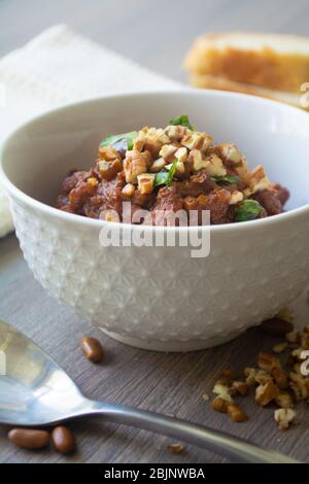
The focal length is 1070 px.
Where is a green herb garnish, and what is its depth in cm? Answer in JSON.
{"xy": [121, 140], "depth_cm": 45.5}
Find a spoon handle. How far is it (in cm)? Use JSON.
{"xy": [189, 433], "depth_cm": 37.7}
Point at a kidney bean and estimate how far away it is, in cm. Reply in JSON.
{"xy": [29, 438], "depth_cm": 38.9}
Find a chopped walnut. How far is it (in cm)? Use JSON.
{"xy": [134, 166], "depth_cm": 42.9}
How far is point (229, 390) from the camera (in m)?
0.415
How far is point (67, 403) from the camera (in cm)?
40.3
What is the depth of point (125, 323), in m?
0.416
